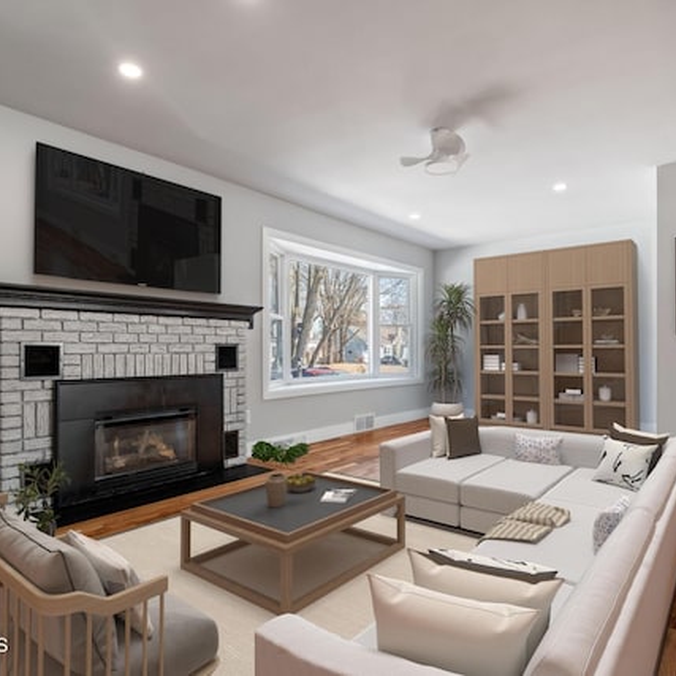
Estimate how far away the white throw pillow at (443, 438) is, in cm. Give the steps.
Edge pixels: (443, 415), (443, 457)
True size ≈ 30.7 cm
Apparent size = 457 − 415 = 42 px
Focal length ≈ 500 px
Depth = focal length × true size / apparent size = 500 × 30.7 / 42 = 365.5 cm
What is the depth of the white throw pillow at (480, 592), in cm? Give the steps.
Edge pixels: (408, 553), (562, 584)
True size ≈ 37.3 cm
Apparent size = √((562 − 408)² + (584 − 553)²) = 157 px
Depth = focal length × true size / apparent size = 500 × 37.3 / 157 = 118.8 cm
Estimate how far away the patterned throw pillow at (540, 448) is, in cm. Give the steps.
Edge pixels: (513, 447), (561, 451)
True size ≈ 33.8 cm
Apparent size = √((561 − 513)² + (451 − 447)²) = 48 px
Depth = focal length × true size / apparent size = 500 × 33.8 / 48 = 352.1 cm
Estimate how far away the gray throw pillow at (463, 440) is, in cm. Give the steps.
Edge pixels: (463, 416), (463, 457)
True size ≈ 30.1 cm
Apparent size = 457 − 416 = 41 px
Depth = focal length × true size / apparent size = 500 × 30.1 / 41 = 367.1 cm
